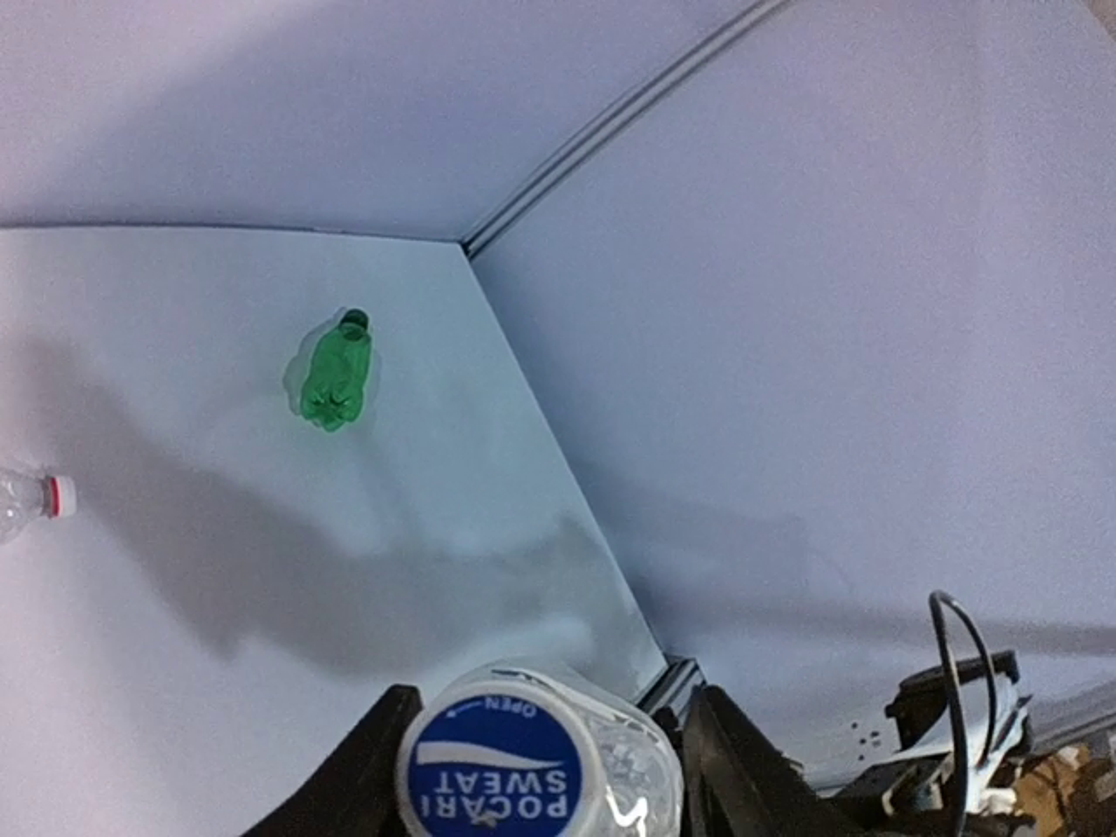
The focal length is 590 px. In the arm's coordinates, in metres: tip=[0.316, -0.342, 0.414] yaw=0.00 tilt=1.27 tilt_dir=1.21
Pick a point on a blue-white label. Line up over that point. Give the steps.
Blue-white label: pixel (494, 768)
Spot straight below the gripper: (126, 723)
Offset right in the picture ≈ -0.018 m (as if seen from straight overhead; perspective puts the point's pixel right of the landing spot)
Offset up in the picture ≈ -0.011 m
Picture right, in the arm's axes = (cos(yaw), sin(yaw)) = (cos(0.00), sin(0.00)) = (1.000, 0.000)
Picture up, in the arm's axes = (-sin(yaw), cos(yaw)) = (0.000, 1.000)
Move = offset right × picture right + offset up × picture up = -0.018 × (1.000, 0.000) + (-0.011) × (0.000, 1.000) = (-0.018, -0.011) m
Goal = tip + move = (0.316, -0.342) + (-0.018, -0.011) = (0.298, -0.353) m
Distance to move = √((-0.018)² + (-0.011)²) = 0.021 m
Lined up before moving (within 0.02 m)? 0.021 ≥ 0.02, so no
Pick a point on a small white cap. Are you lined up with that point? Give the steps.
Small white cap: pixel (63, 492)
Spot straight below the gripper: (126, 723)
Offset right in the picture ≈ -0.098 m
Offset up in the picture ≈ 0.139 m
Picture right, in the arm's axes = (cos(yaw), sin(yaw)) = (cos(0.00), sin(0.00)) = (1.000, 0.000)
Picture up, in the arm's axes = (-sin(yaw), cos(yaw)) = (0.000, 1.000)
Move = offset right × picture right + offset up × picture up = -0.098 × (1.000, 0.000) + 0.139 × (0.000, 1.000) = (-0.098, 0.139) m
Goal = tip + move = (0.316, -0.342) + (-0.098, 0.139) = (0.218, -0.203) m
Distance to move = √((-0.098)² + 0.139²) = 0.170 m
Lined up (within 0.02 m)? 0.170 ≥ 0.02, so no
